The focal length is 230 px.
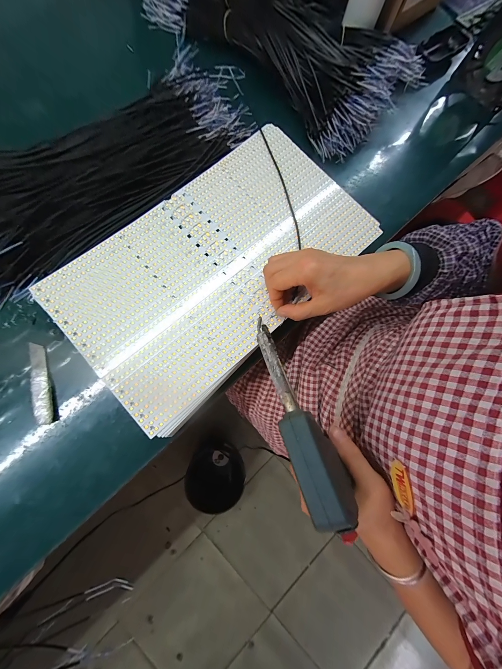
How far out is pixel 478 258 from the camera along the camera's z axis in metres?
0.279

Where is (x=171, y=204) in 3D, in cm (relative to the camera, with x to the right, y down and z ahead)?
(-11.0, -18.2, 31.6)

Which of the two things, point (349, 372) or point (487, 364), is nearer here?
point (487, 364)

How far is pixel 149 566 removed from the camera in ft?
2.744

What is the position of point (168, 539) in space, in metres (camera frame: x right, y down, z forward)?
(-0.321, 0.802, 0.885)

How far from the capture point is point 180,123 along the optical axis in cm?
34.8

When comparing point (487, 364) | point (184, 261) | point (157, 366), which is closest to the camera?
point (487, 364)

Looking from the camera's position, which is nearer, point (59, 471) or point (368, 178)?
point (59, 471)

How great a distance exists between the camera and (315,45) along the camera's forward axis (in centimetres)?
37.2

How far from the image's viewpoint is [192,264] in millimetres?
302

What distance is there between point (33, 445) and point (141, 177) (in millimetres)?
388

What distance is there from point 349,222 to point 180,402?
13.54 inches

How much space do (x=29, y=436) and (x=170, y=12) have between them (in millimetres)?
733

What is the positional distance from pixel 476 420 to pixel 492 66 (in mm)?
667

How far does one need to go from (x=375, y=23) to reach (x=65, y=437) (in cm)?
89.7

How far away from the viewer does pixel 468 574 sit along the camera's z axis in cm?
15.3

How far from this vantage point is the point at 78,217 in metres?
0.323

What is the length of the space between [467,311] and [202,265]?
280 mm

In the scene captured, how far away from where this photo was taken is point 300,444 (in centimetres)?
17.9

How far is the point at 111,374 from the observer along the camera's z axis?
0.265 meters

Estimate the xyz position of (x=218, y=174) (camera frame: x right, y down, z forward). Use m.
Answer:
(-0.047, -0.235, 0.332)

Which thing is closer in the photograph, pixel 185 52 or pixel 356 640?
pixel 185 52

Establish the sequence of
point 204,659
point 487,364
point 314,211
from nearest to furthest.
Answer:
point 487,364, point 314,211, point 204,659
